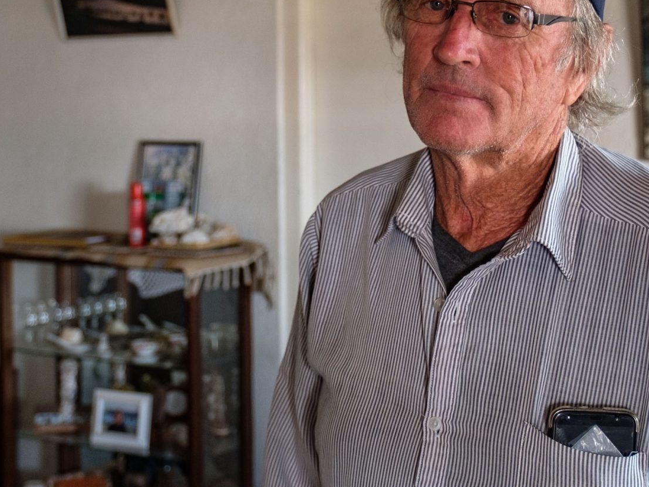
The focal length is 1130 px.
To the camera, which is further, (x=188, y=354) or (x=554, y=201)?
(x=188, y=354)

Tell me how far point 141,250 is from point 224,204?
0.39 meters

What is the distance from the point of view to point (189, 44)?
387 cm

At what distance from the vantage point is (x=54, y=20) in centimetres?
417

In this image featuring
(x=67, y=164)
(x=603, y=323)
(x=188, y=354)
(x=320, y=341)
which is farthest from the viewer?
(x=67, y=164)

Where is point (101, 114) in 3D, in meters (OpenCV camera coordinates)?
(-0.81, -0.47, 4.10)

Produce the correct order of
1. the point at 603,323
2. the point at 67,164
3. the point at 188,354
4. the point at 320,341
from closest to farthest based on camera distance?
the point at 603,323 < the point at 320,341 < the point at 188,354 < the point at 67,164

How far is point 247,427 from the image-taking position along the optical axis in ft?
12.1

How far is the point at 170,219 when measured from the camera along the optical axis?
143 inches

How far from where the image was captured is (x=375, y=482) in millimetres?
1322

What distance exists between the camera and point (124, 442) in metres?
3.66

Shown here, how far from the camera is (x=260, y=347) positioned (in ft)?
12.5

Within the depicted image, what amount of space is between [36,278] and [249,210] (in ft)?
2.55

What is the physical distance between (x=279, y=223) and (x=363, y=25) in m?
0.70

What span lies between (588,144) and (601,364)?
0.31 metres

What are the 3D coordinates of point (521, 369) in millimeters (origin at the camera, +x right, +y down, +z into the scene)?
(219, 140, 1267)

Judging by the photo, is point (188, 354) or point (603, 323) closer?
point (603, 323)

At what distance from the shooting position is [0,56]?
432cm

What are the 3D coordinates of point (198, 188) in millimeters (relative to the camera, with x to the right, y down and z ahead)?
(-433, -189, 3896)

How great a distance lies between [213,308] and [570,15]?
240cm

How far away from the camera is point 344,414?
1383 millimetres

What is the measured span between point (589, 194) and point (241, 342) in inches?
95.6
